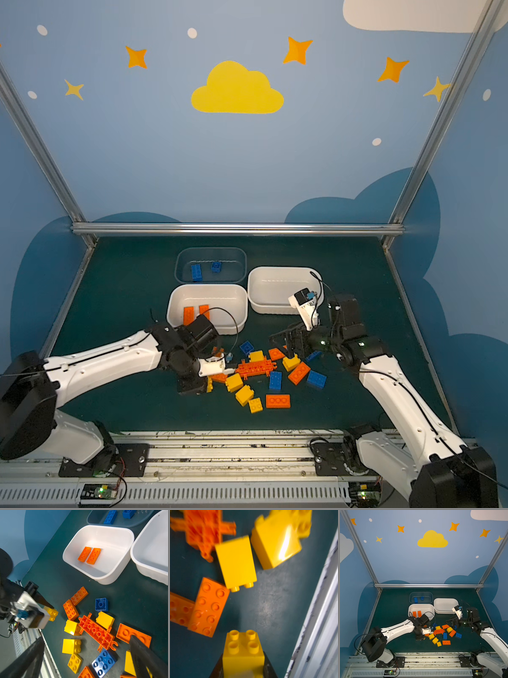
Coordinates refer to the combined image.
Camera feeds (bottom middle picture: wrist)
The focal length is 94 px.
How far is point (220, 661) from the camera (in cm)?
7.8
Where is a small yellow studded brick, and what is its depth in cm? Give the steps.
Location: (243, 646)
Edge pixels: (223, 653), (263, 653)
Size in pixels = 263 - 223 = 40 px
Physical size ≈ 3.1 cm
Depth = focal length × physical size / size in pixels = 94 × 3.1 / 40 = 7.3 cm
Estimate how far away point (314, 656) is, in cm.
16.9
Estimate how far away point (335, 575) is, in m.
0.131
